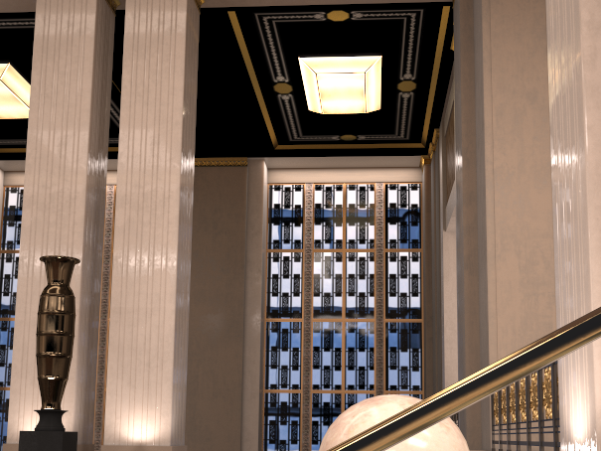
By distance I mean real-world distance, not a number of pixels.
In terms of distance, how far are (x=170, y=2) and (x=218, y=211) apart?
22.2 ft

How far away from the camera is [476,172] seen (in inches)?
364

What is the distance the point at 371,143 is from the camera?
53.0 ft

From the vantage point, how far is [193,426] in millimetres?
15485

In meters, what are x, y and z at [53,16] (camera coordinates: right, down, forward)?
(-2.79, -2.34, 10.10)

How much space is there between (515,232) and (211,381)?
8.61 meters

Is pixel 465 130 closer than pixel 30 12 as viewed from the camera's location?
Yes

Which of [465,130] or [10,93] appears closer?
[465,130]

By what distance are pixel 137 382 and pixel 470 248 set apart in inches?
147

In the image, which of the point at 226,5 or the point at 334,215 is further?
the point at 334,215

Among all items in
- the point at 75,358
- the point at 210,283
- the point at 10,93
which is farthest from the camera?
the point at 210,283

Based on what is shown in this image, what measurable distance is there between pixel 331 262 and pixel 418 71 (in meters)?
4.84

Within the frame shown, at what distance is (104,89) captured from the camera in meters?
10.3

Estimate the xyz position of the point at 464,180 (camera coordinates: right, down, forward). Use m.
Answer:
(1.72, -0.47, 9.24)

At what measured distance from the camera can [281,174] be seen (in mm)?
17109

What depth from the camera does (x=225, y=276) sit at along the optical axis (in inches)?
633

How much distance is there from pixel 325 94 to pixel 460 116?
4.21m

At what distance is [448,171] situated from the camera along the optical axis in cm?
1381

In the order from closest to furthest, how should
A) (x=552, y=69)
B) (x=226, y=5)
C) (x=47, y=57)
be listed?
(x=552, y=69)
(x=47, y=57)
(x=226, y=5)

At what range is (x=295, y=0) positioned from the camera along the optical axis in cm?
1071

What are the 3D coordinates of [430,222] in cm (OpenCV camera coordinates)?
(238, -6, 1601)

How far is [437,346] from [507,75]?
6941 millimetres

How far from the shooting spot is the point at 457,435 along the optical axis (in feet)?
8.88
